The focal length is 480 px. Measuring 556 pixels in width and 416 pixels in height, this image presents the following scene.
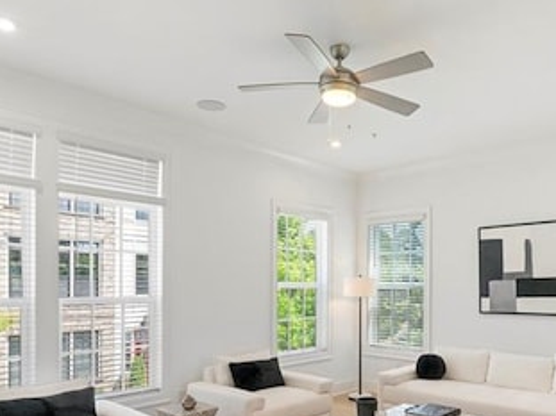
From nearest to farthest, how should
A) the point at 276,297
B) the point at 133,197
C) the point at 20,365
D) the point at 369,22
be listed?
the point at 369,22 → the point at 20,365 → the point at 133,197 → the point at 276,297

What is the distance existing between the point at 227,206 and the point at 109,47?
2079 millimetres

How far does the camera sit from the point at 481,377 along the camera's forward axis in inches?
179

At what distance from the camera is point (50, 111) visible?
13.7 feet

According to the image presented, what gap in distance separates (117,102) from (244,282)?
2092mm

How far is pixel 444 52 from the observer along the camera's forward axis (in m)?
3.26

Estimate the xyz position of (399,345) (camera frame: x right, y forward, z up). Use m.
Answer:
(1.59, 5.95, -1.80)

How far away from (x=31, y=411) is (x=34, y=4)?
2476mm

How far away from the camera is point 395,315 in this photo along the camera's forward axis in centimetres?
607

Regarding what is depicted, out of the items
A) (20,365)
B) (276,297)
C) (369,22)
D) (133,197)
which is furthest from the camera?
(276,297)

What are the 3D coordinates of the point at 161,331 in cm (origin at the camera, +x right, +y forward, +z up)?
(-105, 453, -117)

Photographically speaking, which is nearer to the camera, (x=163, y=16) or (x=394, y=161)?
(x=163, y=16)

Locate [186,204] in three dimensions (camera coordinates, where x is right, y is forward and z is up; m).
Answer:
(-0.85, 4.91, 0.00)

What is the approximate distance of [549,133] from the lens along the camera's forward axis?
4.76 metres

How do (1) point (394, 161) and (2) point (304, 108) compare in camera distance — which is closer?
(2) point (304, 108)

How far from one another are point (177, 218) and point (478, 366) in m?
3.36

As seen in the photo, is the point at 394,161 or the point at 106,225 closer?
the point at 106,225

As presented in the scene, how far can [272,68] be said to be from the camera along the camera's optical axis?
3.65 metres

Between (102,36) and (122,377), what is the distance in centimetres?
273

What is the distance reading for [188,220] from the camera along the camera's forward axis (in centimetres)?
491

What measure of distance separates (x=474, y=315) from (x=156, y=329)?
343 centimetres

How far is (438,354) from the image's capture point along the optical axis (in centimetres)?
491

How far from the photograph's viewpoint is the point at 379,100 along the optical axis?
311 cm
